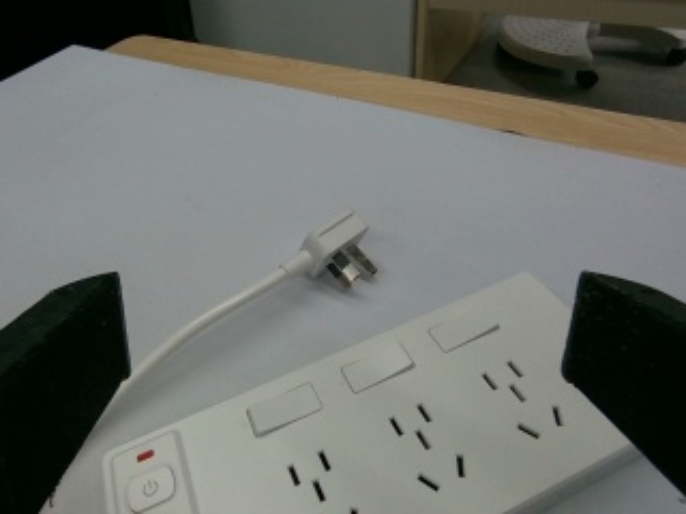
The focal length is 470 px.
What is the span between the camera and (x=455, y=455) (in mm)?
177

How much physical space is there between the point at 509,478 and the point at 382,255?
14.3 cm

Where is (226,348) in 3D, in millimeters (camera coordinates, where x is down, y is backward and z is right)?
(48, -243, -62)

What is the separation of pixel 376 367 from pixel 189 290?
0.13 metres

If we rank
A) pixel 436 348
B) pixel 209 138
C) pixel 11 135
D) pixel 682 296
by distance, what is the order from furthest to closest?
pixel 11 135 > pixel 209 138 > pixel 682 296 > pixel 436 348

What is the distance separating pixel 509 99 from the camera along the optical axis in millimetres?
439

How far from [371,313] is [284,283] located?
0.182 ft

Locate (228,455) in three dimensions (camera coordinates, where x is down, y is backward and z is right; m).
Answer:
(0.078, -0.179, -0.045)

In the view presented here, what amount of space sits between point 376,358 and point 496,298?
0.07m

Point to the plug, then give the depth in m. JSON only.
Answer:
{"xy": [335, 247], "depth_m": 0.248}

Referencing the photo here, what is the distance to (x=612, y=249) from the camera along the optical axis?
0.913ft

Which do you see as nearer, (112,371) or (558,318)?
(112,371)

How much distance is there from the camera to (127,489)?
17.1cm

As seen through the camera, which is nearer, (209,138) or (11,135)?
(209,138)

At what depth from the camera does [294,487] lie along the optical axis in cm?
17.1

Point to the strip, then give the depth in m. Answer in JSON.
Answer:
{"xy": [384, 427], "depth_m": 0.186}

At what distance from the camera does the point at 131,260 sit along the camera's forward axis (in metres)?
0.29

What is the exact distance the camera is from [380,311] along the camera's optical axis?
256 mm

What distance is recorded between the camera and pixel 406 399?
0.635 ft
